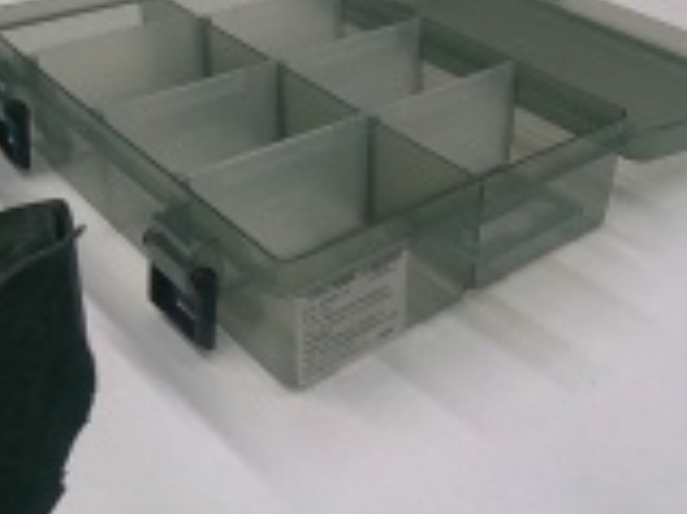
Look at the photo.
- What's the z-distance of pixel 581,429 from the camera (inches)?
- 9.0 in
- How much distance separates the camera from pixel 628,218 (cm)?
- 30.6 cm
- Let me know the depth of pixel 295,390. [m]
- 0.241 m
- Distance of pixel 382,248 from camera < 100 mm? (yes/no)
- no
